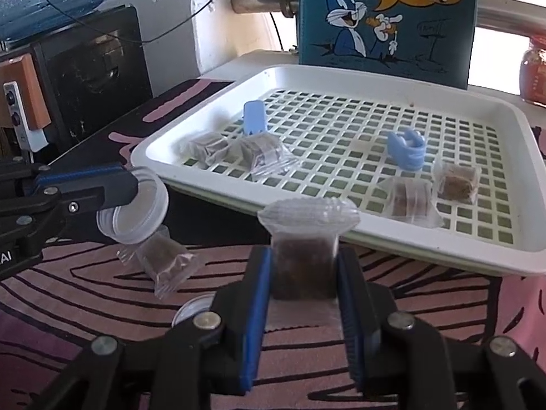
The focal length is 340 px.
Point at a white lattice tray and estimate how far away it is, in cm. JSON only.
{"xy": [334, 119], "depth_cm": 33.5}
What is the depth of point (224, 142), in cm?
26.7
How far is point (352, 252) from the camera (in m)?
0.114
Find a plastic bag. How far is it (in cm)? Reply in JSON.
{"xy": [306, 229], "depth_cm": 11.5}
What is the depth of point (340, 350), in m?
0.149
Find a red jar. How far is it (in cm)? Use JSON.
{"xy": [541, 78], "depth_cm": 39.3}
